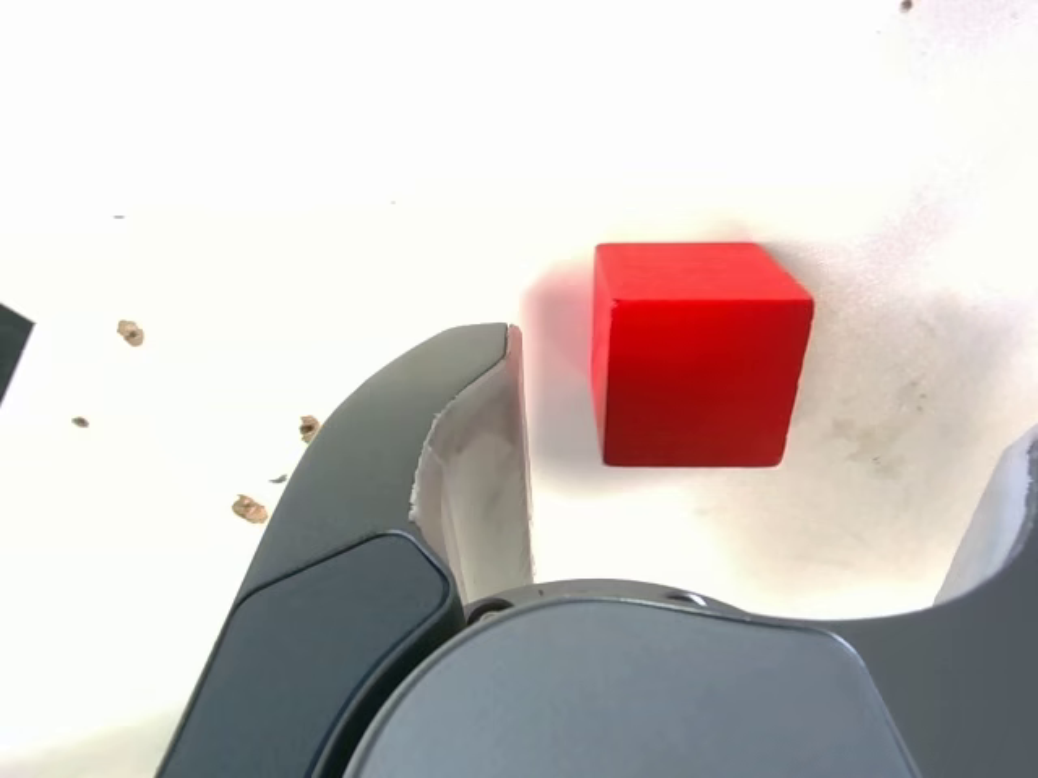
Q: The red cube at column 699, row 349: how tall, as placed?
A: 4.2 centimetres
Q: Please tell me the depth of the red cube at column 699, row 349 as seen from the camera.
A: 12.8 centimetres
